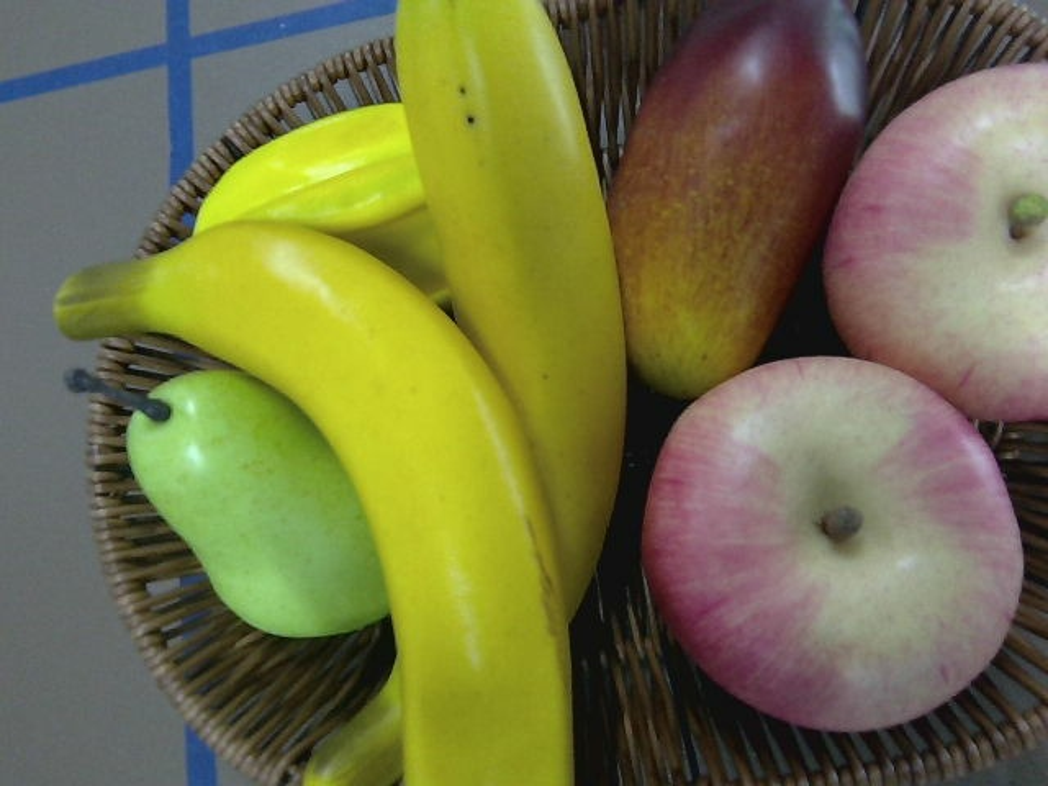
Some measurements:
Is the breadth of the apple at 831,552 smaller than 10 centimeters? yes
